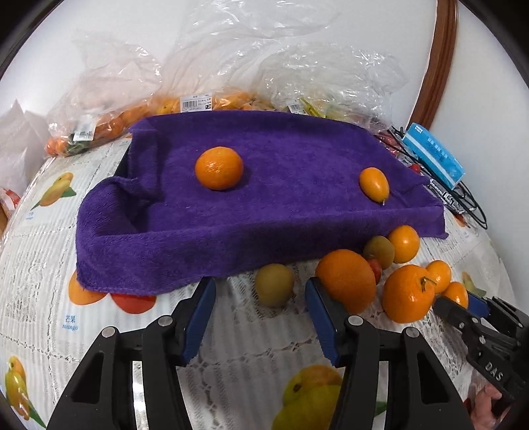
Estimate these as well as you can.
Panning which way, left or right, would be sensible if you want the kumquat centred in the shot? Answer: Right
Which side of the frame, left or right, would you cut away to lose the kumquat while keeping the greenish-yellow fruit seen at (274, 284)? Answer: Right
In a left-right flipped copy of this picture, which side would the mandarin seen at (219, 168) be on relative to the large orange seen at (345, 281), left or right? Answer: Right
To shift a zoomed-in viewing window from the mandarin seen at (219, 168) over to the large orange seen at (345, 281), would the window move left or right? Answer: Right
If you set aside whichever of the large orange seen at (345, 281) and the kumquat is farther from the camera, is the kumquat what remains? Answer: No
